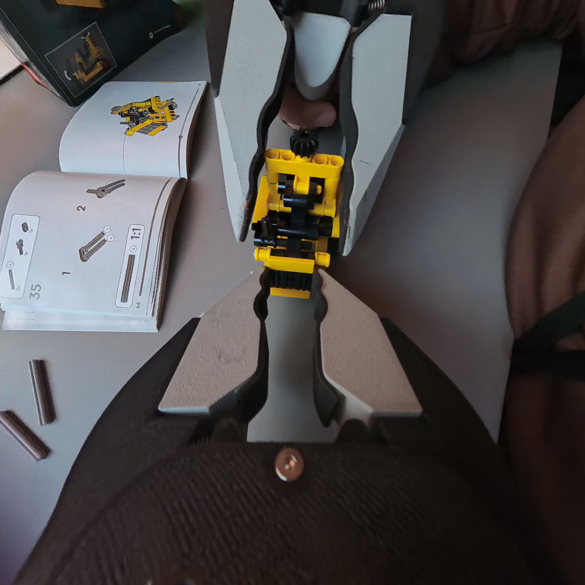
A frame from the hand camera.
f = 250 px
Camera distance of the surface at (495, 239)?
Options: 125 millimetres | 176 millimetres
176 millimetres
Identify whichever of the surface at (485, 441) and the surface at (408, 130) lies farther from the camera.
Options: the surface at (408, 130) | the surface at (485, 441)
the surface at (408, 130)
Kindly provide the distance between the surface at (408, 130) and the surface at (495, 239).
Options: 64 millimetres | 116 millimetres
116 millimetres
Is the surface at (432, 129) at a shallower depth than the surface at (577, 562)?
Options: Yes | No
No
